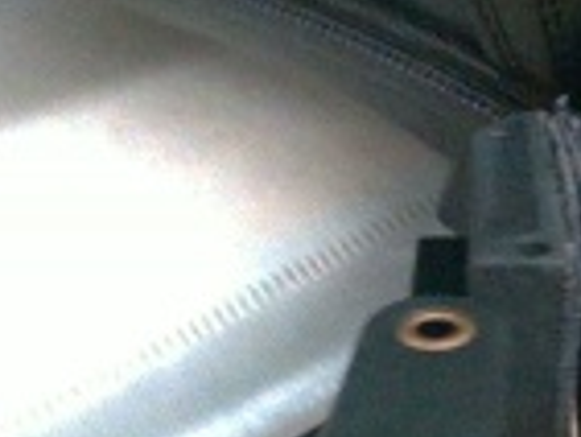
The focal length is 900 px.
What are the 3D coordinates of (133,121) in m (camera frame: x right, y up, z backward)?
(-0.029, 0.019, -0.184)

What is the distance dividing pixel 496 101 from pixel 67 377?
8.7 cm

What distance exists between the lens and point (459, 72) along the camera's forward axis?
0.368ft

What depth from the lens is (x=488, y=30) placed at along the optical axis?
0.331ft

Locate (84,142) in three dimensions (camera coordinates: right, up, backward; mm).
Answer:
(-38, 15, -183)

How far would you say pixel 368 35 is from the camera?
119 millimetres

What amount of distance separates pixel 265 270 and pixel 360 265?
1.7cm

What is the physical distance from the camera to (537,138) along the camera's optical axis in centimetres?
9.4

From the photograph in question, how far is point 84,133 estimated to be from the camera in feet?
0.601

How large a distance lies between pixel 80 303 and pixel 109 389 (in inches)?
0.68

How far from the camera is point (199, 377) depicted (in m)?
0.154

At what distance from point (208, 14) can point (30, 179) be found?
0.216ft

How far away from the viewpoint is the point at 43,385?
15.7 centimetres

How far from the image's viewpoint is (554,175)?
88 millimetres

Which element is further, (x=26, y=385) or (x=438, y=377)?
(x=26, y=385)

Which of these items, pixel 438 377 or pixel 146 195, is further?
pixel 146 195

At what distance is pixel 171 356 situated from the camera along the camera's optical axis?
0.157m

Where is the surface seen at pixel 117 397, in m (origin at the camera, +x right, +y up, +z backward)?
(-0.027, -0.028, -0.154)

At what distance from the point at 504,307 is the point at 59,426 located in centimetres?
9.6
